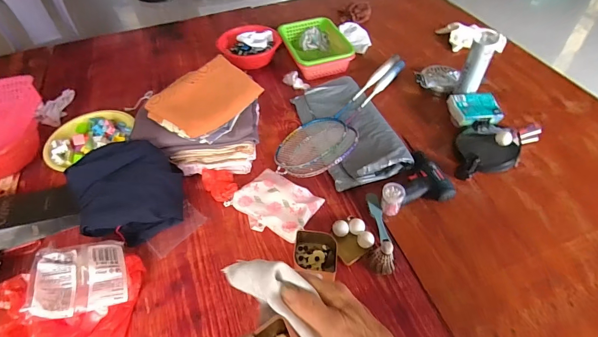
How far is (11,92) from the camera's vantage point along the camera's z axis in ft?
3.501

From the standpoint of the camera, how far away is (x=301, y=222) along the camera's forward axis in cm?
82.9

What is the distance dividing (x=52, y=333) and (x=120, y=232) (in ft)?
0.775

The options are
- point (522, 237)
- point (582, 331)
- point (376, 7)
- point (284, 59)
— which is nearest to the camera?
point (582, 331)

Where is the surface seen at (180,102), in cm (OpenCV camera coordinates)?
(-30.8, -17.2, 87.6)

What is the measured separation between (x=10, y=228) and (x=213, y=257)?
52.2cm

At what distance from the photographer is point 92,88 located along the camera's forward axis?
129.2 cm

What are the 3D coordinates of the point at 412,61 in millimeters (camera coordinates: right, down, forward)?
(443, -415, 1316)

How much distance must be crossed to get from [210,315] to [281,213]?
282 millimetres

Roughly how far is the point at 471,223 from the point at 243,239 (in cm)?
57.4

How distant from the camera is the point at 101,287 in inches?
27.05

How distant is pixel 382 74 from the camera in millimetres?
1182

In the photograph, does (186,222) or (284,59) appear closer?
(186,222)

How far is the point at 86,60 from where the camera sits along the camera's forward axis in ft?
4.629

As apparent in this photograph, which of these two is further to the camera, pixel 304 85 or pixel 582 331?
pixel 304 85

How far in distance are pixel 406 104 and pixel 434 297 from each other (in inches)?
25.81

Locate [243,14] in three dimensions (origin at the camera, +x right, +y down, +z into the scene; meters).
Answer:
(-0.278, -0.765, 1.678)

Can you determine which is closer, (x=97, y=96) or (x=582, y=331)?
(x=582, y=331)

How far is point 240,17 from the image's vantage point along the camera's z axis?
1.673m

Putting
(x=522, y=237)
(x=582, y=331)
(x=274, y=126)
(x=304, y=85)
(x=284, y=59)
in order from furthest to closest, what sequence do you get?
(x=284, y=59), (x=304, y=85), (x=274, y=126), (x=522, y=237), (x=582, y=331)

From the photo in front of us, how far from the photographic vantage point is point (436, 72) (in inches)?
46.28

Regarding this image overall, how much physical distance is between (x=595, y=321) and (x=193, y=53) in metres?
1.489

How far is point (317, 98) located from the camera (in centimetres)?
113.4
